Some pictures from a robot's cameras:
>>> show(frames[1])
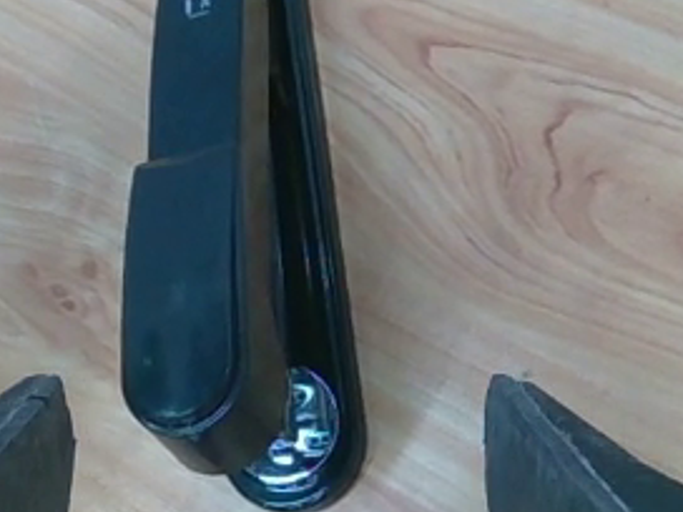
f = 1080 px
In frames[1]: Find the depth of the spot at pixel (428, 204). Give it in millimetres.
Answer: 274 mm.
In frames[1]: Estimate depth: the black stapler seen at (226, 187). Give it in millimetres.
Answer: 223 mm.
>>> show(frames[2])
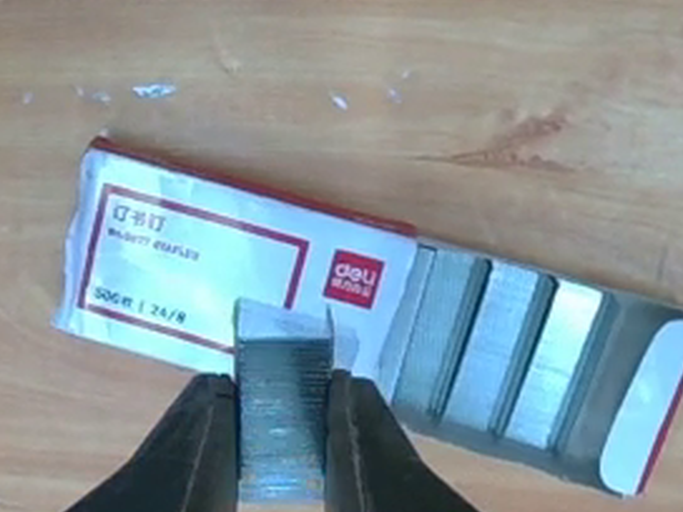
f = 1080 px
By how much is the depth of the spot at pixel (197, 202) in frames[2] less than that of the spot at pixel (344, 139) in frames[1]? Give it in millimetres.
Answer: 73 mm.
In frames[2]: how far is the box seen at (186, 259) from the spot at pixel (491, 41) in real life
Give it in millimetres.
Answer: 73 mm.
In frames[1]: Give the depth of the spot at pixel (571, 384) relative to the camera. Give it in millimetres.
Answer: 253 mm.
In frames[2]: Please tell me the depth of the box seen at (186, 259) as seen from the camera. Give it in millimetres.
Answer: 214 mm.
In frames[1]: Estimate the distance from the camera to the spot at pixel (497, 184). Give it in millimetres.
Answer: 270 mm.
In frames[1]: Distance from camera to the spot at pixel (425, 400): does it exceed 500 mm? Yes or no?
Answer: No.
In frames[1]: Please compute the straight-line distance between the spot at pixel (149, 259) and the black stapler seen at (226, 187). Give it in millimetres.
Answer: 22 mm.
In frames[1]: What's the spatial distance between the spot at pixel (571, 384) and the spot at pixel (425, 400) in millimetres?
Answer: 34 mm.
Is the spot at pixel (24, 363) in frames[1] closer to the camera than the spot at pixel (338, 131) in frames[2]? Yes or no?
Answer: No.
